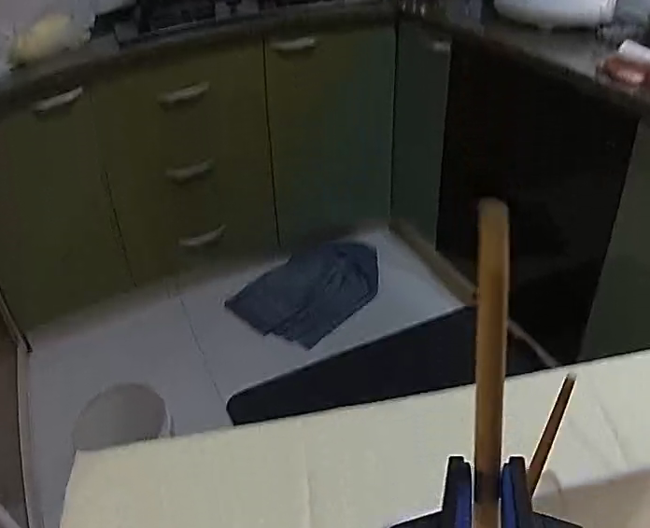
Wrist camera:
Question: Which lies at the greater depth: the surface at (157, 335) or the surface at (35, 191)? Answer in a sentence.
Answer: The surface at (157, 335) lies farther out.

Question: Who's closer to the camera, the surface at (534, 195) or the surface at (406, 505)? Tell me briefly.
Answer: The surface at (406, 505), it seems.

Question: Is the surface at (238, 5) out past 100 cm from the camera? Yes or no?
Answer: yes

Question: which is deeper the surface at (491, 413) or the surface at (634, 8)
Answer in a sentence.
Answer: The surface at (634, 8) is more distant.

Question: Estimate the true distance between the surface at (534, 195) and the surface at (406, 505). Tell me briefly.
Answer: Estimated: 100 cm.

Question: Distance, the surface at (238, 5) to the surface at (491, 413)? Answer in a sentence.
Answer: I'd say 168 cm.

